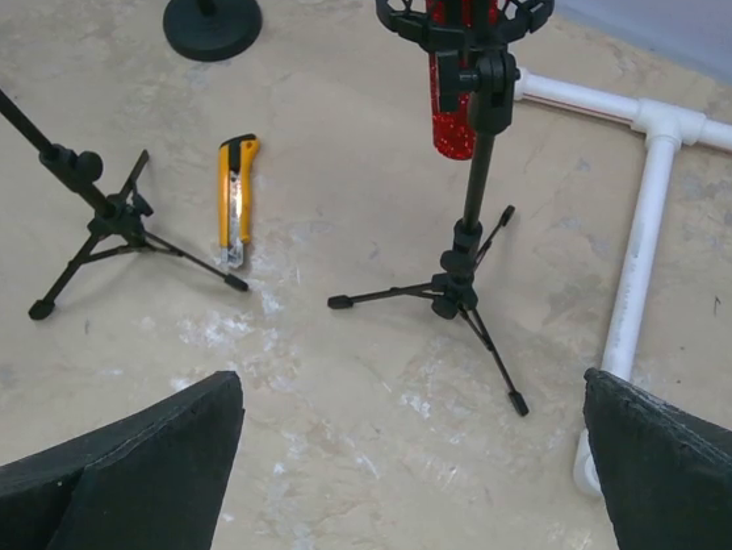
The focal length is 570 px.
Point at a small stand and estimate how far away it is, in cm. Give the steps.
Location: (210, 17)
Opposite edges: (170, 2), (259, 29)
Apparent size = sqrt((259 - 170)^2 + (29 - 2)^2) = 93 px
Physical size: about 10.9 cm
Depth = focal length * physical size / apparent size = 570 * 10.9 / 93 = 66.8 cm
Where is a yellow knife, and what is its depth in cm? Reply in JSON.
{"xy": [241, 146], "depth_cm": 57.0}
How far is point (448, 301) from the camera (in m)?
0.471
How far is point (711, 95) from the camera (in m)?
0.625
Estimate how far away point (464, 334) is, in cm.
51.9
